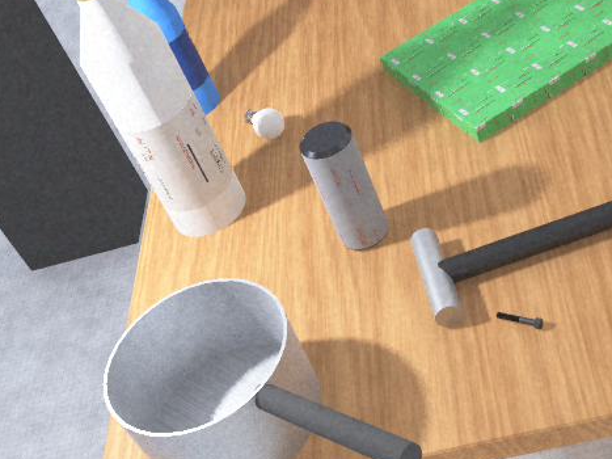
### Which sits in front relative to the camera, the hammer at (552, 235) or pixel (277, 15)?
A: the hammer at (552, 235)
B: pixel (277, 15)
A

### Checking: how far is the can at (345, 185) from the bottle at (155, 110)?
A: 14.5 in
B: 2.8 in
C: 4.8 in
D: 8.4 in
D

### What depth does the camera see the bottle at (155, 110) at?
A: 41.3 in
B: 178.7 in
C: 85.9 in
A

### Range to the pot at (215, 371)?
A: 19.5 in
B: 39.3 in
B

### At what distance from the camera does the can at (345, 185) appear?
A: 63.6 in
B: 39.1 in
B

